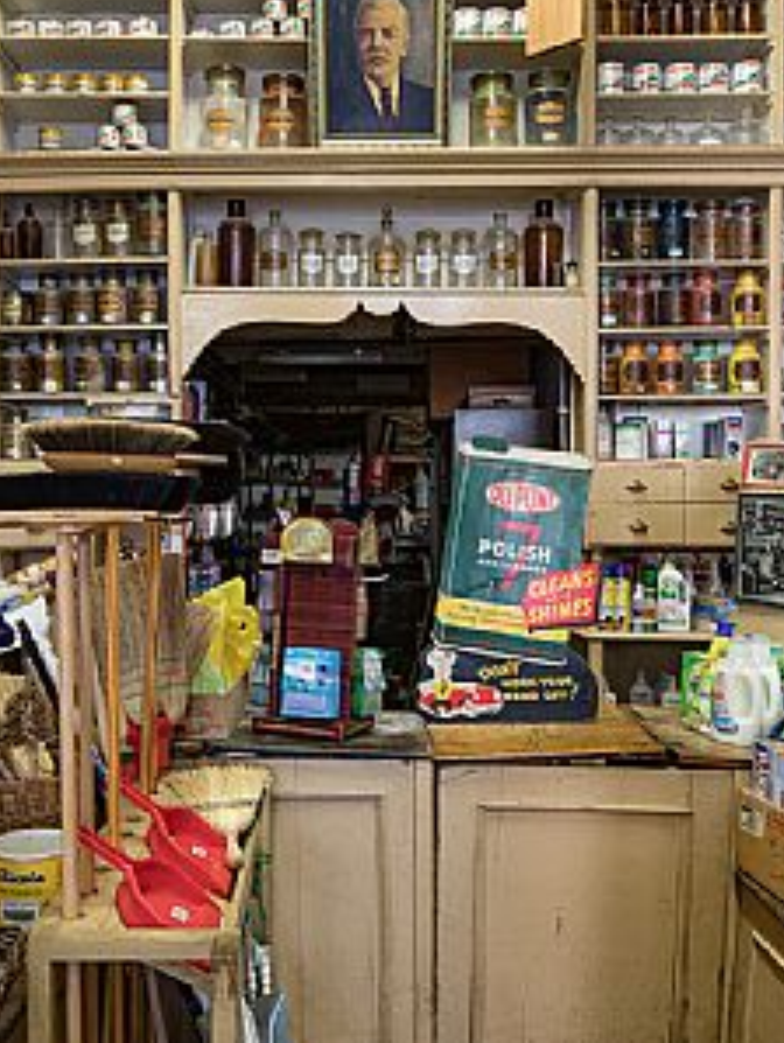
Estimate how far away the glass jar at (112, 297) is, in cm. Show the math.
Edge pixels: (111, 275), (112, 324)
Physical size: about 20.6 cm
Apparent size = sqrt((112 - 111)^2 + (324 - 275)^2) = 49 px
Focal length: about 1160 px
Distance from the camera = focal length * physical size / apparent size = 1160 * 20.6 / 49 = 487.7 cm
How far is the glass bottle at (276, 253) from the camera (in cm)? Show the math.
Edge pixels: (276, 210), (276, 287)
Physical size: about 32.8 cm
Apparent size = 287 - 210 = 77 px
Distance from the camera = focal length * physical size / apparent size = 1160 * 32.8 / 77 = 494.1 cm
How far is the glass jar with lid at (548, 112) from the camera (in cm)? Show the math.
Edge pixels: (548, 70), (548, 145)
Physical size: about 31.6 cm
Apparent size = 145 - 70 = 75 px
Distance from the camera = focal length * physical size / apparent size = 1160 * 31.6 / 75 = 488.7 cm
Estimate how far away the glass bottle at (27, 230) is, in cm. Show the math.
Edge pixels: (29, 202), (29, 258)
Physical size: about 23.9 cm
Apparent size = 258 - 202 = 56 px
Distance from the camera = focal length * physical size / apparent size = 1160 * 23.9 / 56 = 495.1 cm
